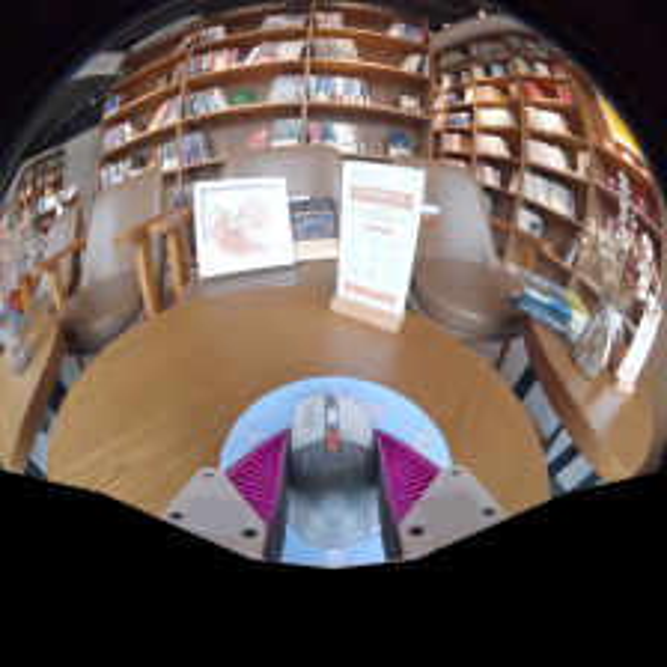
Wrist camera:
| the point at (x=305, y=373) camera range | 0.285 metres. |
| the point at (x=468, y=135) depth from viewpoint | 2.129 metres. |
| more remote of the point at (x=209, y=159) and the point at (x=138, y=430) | The point at (x=209, y=159). |
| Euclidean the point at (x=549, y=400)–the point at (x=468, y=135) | 3.380 metres. |
